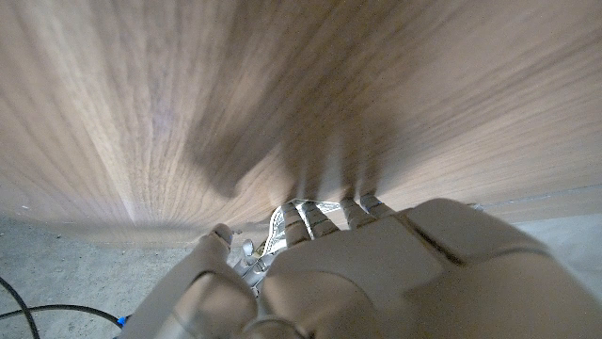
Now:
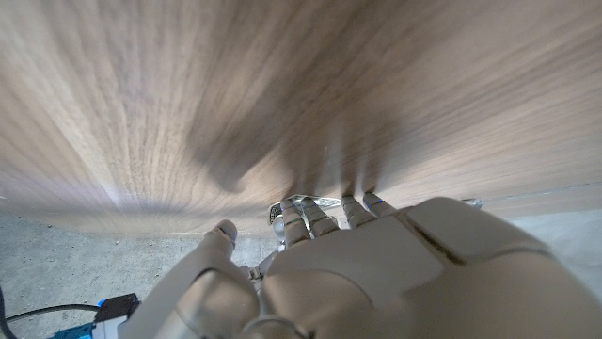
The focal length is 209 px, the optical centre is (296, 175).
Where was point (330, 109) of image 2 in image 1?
[333, 122]
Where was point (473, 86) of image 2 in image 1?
[459, 99]
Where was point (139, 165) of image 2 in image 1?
[157, 174]
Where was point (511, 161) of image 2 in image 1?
[505, 166]
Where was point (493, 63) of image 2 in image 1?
[473, 81]
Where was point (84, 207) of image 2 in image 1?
[98, 216]
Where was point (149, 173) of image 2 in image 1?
[164, 182]
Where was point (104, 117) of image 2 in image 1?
[134, 132]
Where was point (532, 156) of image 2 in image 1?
[525, 161]
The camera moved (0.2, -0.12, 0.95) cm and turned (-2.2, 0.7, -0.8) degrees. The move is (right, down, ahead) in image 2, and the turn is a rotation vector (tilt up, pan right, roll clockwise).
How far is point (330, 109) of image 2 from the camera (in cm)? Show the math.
Same point in image 1: (333, 122)
Lens distortion: small
Corrected for the turn = (333, 122) rotated by (2.2, -0.7, 0.8) degrees = (332, 114)
Disparity in y = 114 - 109 = 5 px, too small to triangulate
Depth by eye ~ 8.1 cm
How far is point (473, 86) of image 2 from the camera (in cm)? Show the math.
Same point in image 1: (459, 99)
Lens distortion: small, but non-square pixels can throw off triangulation
Depth by eye ~ 7.1 cm
